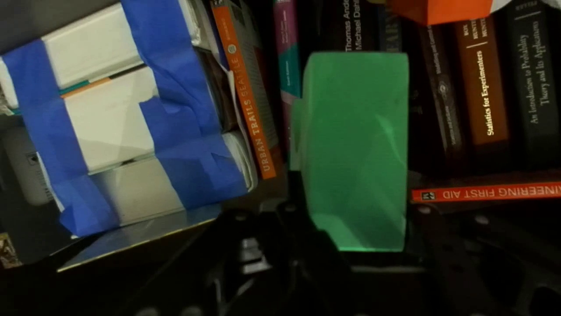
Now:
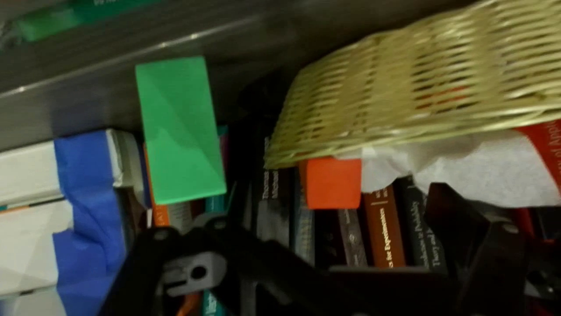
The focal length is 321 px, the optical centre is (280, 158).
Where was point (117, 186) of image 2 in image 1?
[196, 44]
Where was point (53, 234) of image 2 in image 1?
[140, 103]
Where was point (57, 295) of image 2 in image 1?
[157, 161]
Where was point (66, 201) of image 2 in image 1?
[146, 67]
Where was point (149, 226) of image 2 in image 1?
[232, 89]
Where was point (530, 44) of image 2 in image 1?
out of view
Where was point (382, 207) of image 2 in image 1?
[480, 49]
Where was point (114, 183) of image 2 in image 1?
[192, 41]
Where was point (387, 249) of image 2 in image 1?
[484, 95]
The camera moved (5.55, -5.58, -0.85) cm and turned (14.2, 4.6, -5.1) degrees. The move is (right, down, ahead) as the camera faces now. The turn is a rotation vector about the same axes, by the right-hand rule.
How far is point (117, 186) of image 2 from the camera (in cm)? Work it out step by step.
In image 1: (196, 44)
Lens distortion: small
With the camera's turn undone = (196, 44) rotated by (-14.2, -4.6, 5.1) degrees = (180, 119)
Parallax in y = 119 - 186 = -67 px
Pixels from centre = 119 - 158 = -39 px
Depth = (focal length * move down - pixels from centre * move ahead) / parallax = (321 * (-5.58) - (-39) * (-0.85)) / (-67) = (-1791.18 - 33.15) / (-67) = -1824.33 / (-67) = 27.2 cm
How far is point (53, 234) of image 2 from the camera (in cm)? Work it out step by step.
In image 1: (140, 103)
Lens distortion: small
With the camera's turn undone = (140, 103) rotated by (-14.2, -4.6, 5.1) degrees = (113, 169)
Parallax in y = 169 - 234 = -65 px
Pixels from centre = 169 - 158 = 11 px
Depth = (focal length * move down - pixels from centre * move ahead) / parallax = (321 * (-5.58) - 11 * (-0.85)) / (-65) = (-1791.18 - (-9.35)) / (-65) = -1781.83 / (-65) = 27.4 cm
